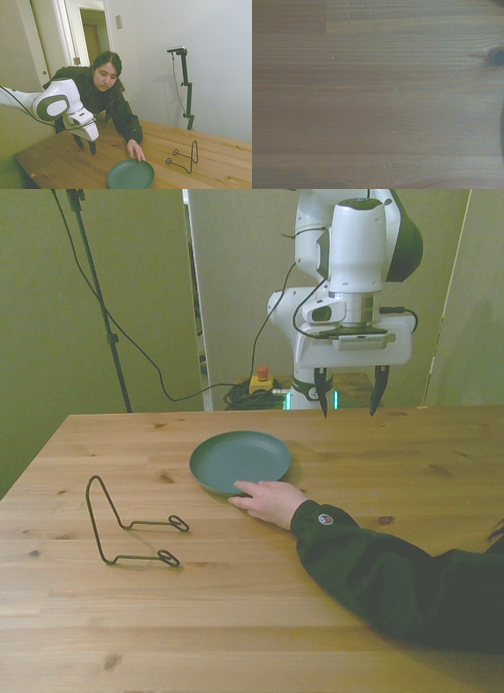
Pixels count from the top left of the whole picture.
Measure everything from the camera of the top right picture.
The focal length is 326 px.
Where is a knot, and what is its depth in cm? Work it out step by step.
Position in the image: (500, 56)
Edges: (498, 46), (498, 66)
Span in the image = 66 - 46 = 20 px
Physical span ≈ 1.5 cm
Distance from the camera = focal length * physical span / span in the image = 326 * 1.5 / 20 = 24.4 cm
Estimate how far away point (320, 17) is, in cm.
25.6
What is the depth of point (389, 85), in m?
0.246
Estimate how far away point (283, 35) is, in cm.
25.2
